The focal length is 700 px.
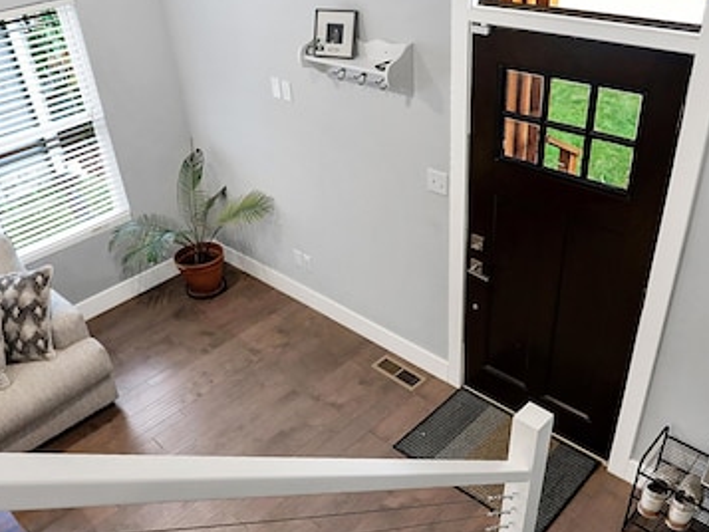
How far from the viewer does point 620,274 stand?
296 centimetres

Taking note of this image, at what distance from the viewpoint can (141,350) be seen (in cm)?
445

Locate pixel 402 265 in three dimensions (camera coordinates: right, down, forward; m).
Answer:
(0.27, 0.00, 3.94)

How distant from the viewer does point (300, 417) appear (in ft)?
12.6

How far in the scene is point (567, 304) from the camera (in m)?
3.24

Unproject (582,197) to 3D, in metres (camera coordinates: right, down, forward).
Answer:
(0.95, -0.28, 2.94)

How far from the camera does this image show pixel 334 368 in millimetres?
4189

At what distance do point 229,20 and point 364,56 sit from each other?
1091mm

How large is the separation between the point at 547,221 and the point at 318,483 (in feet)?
7.28

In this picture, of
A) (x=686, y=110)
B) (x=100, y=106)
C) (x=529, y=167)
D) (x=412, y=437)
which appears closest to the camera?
(x=686, y=110)

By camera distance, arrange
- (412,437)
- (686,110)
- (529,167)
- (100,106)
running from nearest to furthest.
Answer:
(686,110), (529,167), (412,437), (100,106)

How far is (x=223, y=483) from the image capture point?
1.00 m

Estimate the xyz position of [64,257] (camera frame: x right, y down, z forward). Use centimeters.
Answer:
(-185, -5, 455)

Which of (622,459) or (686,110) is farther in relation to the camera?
(622,459)

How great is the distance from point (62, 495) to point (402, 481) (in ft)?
2.51

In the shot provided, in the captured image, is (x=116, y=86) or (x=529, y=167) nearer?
(x=529, y=167)

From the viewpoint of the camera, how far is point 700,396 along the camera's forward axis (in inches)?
114

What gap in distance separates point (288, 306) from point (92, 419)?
1.45 metres

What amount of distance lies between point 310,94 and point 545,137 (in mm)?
1440

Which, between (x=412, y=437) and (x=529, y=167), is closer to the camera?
(x=529, y=167)

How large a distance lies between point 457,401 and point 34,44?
313 centimetres

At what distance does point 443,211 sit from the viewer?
3529 millimetres

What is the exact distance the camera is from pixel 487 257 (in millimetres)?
3464
